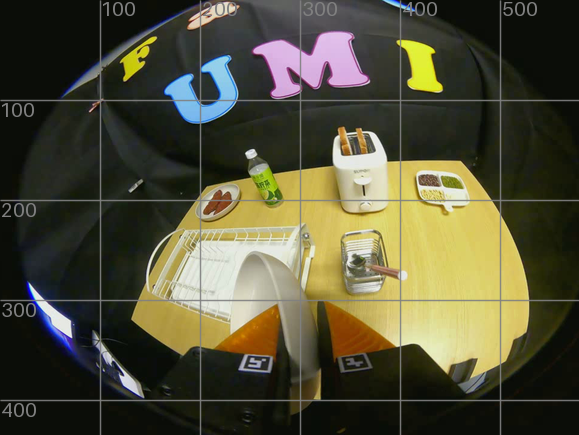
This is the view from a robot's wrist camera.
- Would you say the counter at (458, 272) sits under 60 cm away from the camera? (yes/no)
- yes
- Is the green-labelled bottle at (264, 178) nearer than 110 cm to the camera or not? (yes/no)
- yes
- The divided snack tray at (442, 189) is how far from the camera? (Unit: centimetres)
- about 42.0 cm
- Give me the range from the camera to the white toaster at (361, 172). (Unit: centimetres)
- about 38.1 cm
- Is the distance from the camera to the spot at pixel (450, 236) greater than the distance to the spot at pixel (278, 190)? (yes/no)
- no
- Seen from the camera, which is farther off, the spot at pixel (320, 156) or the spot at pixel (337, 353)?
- the spot at pixel (320, 156)
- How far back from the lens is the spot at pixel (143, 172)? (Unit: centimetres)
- about 82.2 cm
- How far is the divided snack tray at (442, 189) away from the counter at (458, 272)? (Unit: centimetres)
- about 27.8 cm
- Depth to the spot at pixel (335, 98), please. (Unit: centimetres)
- about 53.2 cm
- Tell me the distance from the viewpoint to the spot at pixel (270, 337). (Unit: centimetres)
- about 8.7 cm
